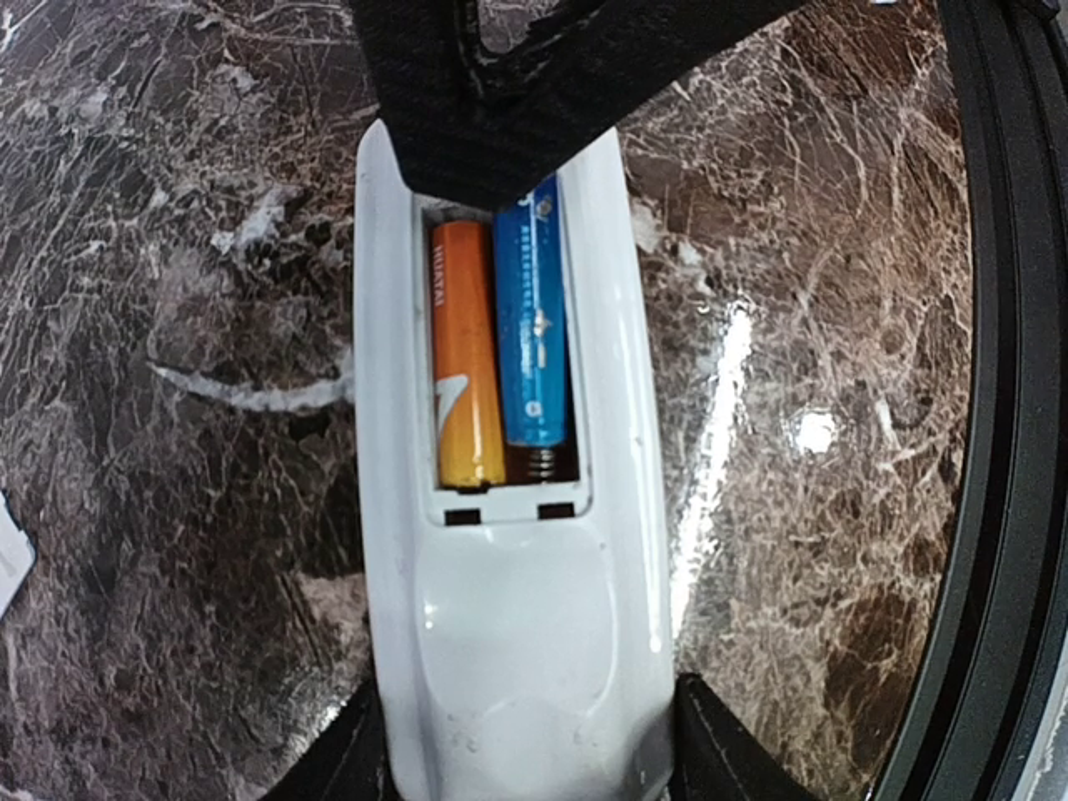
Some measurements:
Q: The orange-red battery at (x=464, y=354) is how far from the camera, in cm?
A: roughly 8.7cm
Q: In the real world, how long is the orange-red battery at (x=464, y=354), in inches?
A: roughly 1.7in
